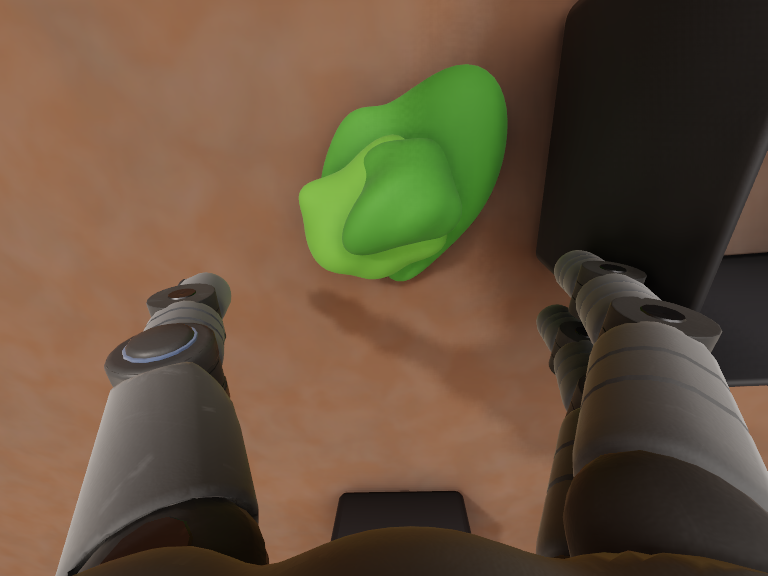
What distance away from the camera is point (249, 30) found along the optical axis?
6.84 inches

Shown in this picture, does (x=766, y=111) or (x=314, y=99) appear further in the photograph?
(x=314, y=99)

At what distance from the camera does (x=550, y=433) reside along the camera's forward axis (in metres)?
0.309

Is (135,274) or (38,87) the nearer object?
(38,87)

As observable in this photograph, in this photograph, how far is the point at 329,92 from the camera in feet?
0.608

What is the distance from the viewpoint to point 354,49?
17.5 cm

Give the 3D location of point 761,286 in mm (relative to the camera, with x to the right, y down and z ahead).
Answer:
(206, -1, 161)

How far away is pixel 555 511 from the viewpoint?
0.223ft

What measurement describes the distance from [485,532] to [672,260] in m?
0.447

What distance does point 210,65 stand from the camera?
0.182m

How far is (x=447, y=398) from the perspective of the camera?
29.3cm

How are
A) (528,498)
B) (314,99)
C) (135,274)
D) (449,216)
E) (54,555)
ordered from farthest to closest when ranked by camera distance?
(54,555) > (528,498) > (135,274) > (314,99) > (449,216)

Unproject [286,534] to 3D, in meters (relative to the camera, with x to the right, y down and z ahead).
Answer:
(-0.138, 0.349, 0.418)

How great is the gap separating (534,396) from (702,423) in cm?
27.3

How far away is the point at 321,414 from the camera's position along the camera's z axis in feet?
1.018

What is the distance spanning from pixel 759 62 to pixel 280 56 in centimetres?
20.6

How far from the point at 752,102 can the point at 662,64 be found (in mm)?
40

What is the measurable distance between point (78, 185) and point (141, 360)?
23.1cm

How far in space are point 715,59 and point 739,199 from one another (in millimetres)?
42

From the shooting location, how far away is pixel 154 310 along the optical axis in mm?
112

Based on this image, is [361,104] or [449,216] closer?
[449,216]

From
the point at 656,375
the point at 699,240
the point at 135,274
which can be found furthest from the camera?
the point at 135,274

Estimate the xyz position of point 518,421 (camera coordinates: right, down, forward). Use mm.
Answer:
(138, 137, 303)
